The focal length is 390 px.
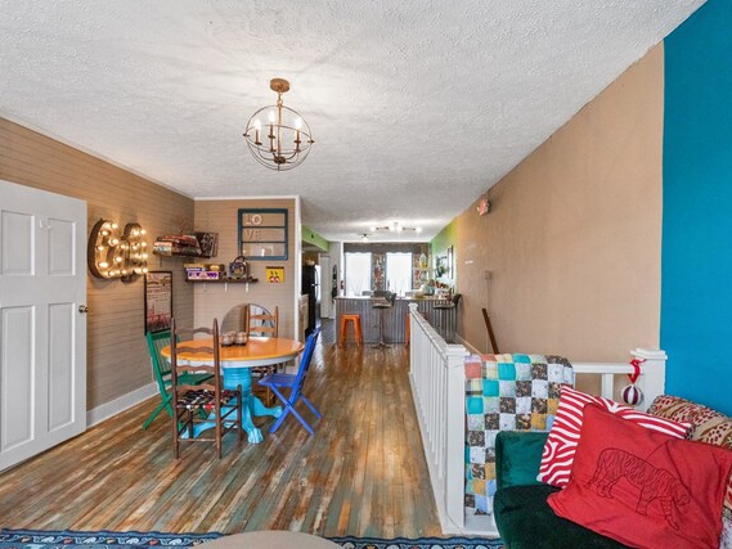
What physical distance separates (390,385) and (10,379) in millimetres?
3497

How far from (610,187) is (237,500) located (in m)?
2.90

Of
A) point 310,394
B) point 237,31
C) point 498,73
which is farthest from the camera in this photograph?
point 310,394

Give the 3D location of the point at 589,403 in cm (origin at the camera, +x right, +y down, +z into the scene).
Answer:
(95, 55, 164)

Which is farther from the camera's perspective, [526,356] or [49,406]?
[49,406]

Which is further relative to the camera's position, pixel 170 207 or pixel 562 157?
pixel 170 207

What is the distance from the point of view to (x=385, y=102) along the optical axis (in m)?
2.55

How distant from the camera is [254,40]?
188 cm

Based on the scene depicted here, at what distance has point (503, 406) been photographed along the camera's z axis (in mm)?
1940

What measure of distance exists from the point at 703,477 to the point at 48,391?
3.90 metres

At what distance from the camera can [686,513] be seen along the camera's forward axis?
1.18 meters

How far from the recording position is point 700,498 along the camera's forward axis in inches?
46.9

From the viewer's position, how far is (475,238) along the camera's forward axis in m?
5.84

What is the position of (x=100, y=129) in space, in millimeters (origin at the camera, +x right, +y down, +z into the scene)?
(-2051, -1124, 3003)

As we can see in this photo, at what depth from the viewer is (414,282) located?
12570 millimetres

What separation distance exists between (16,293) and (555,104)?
155 inches

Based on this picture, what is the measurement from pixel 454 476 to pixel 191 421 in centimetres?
211

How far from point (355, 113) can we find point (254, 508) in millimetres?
2593

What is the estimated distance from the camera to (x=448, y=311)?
25.3 feet

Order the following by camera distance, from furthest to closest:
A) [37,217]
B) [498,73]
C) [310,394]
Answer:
[310,394] > [37,217] > [498,73]

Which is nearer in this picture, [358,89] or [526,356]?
[526,356]

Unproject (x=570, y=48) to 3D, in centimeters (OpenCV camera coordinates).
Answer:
(103, -114, 194)

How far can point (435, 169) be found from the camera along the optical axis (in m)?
4.12
